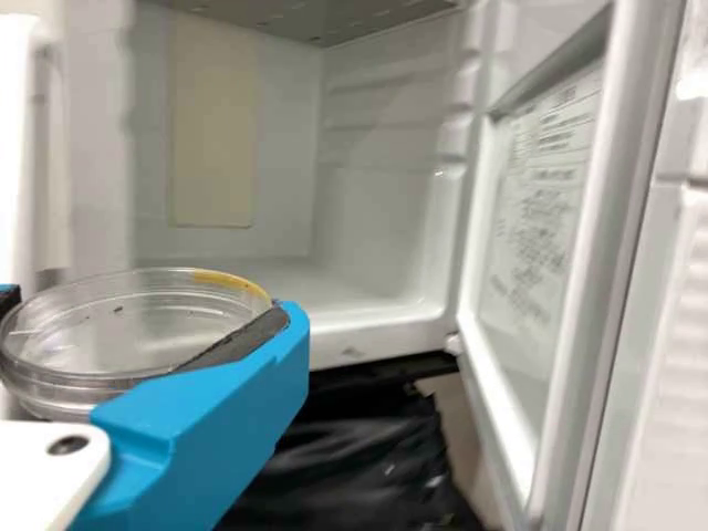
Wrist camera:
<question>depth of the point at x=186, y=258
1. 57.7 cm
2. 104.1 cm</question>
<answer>1</answer>
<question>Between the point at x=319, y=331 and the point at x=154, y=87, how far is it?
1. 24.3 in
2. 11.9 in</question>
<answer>2</answer>
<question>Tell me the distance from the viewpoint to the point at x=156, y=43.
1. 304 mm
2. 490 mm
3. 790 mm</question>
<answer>2</answer>
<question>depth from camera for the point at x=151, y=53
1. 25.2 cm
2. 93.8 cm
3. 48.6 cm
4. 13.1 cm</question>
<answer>3</answer>
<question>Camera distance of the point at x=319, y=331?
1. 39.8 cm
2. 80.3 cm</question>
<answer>1</answer>
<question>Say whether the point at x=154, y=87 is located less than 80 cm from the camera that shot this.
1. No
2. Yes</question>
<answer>2</answer>
